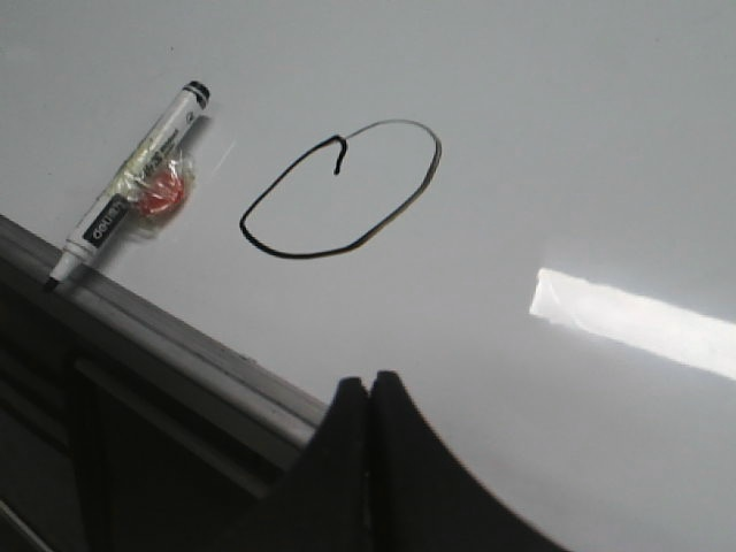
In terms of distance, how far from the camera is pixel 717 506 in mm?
191

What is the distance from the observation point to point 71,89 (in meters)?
0.375

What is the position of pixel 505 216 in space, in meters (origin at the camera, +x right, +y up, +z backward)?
(0.062, 0.022, -0.261)

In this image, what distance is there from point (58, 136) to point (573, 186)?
308mm

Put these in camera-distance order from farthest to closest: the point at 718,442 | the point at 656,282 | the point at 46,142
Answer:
the point at 46,142 → the point at 656,282 → the point at 718,442

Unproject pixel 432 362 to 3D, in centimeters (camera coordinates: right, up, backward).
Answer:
(2.5, -4.2, -23.7)

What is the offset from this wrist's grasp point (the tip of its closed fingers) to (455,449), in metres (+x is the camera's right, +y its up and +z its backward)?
(0.032, -0.040, -0.102)

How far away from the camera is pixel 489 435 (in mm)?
219

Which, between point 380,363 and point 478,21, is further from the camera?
point 478,21

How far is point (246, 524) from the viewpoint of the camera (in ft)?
0.219

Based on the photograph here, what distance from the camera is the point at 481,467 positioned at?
0.214m

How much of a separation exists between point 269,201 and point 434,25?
14.4 cm

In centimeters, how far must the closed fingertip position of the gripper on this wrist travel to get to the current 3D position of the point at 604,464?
12.8

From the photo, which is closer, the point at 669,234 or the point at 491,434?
the point at 491,434

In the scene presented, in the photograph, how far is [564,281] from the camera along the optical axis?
0.790ft

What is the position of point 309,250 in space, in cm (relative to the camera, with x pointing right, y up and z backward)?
(-3.1, 0.7, -27.5)

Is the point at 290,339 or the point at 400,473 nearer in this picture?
the point at 400,473

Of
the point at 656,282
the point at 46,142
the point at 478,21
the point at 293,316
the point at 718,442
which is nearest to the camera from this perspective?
the point at 718,442

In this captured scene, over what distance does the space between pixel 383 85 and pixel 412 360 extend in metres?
0.162

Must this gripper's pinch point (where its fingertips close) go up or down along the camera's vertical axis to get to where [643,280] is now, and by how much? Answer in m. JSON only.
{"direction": "up", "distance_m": 0.025}

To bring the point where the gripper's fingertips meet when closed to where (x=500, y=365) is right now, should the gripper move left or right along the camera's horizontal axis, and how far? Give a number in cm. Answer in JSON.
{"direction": "right", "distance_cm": 5.2}

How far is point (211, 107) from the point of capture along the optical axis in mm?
339

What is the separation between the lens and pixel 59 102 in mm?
372

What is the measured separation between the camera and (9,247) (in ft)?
1.031

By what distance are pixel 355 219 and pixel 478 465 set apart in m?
0.127

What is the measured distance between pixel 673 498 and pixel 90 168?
33.4 centimetres

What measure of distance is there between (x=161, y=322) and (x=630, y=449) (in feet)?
0.682
